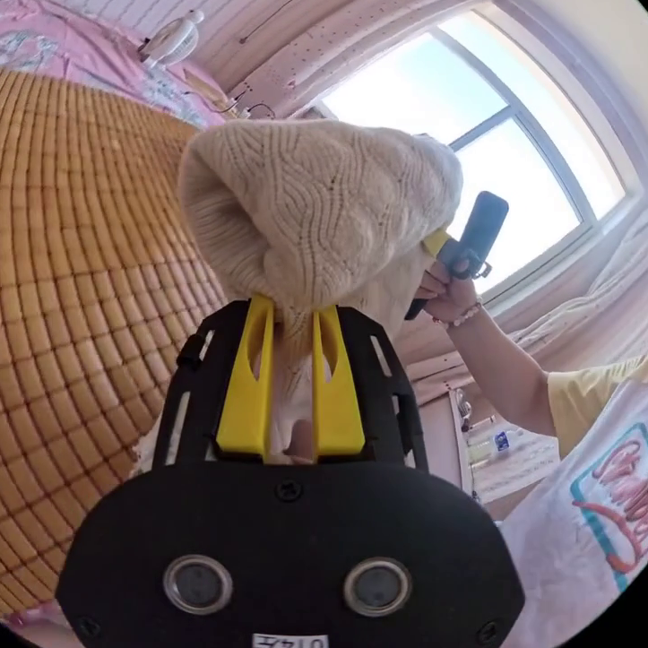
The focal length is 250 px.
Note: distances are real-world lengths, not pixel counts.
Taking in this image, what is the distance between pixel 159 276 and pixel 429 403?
1701 mm

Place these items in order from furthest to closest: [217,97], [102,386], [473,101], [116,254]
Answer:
[473,101] > [217,97] > [116,254] > [102,386]

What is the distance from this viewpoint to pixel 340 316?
107 millimetres

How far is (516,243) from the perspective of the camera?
1533 mm

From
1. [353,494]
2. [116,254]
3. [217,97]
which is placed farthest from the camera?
[217,97]

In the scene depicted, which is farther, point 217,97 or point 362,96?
point 362,96

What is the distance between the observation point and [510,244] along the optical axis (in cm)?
155.0

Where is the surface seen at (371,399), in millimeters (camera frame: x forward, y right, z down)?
(77, 15, 24)

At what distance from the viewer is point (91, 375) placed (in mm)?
191

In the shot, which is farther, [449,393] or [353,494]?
[449,393]

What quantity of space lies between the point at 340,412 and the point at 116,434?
10.10 inches

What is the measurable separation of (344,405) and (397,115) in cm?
215.9

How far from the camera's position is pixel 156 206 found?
37.2 centimetres

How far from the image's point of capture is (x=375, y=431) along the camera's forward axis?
6.9 cm

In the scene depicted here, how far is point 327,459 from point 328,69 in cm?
207.4

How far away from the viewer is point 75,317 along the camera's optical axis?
0.632 feet

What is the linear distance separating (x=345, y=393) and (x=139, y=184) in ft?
1.739

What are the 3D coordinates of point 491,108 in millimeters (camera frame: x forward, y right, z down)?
(1195, 1309, -1510)

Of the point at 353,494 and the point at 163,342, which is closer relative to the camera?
the point at 353,494

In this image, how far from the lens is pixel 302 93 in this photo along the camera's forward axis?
1279 millimetres

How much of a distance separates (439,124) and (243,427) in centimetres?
216.6

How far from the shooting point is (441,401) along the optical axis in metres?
1.536

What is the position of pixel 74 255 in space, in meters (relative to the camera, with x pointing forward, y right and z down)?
(0.210, -0.311, -0.076)
